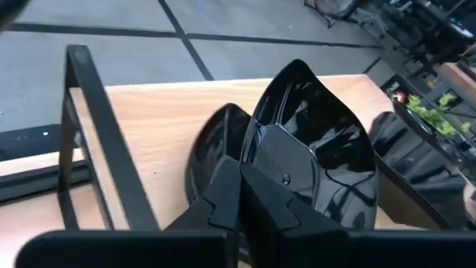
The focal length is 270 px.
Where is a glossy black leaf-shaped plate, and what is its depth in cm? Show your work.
Pixel: (307, 147)
Edges: (258, 102), (377, 180)
Size in pixels = sqrt((377 - 258)^2 + (180 - 102)^2) = 142 px
Real size: about 7.5 cm
Distance = focal length * real size / size in pixels = 270 * 7.5 / 142 = 14.3 cm
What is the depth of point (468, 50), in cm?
316.6
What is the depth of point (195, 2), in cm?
251.0
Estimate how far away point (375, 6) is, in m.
4.08
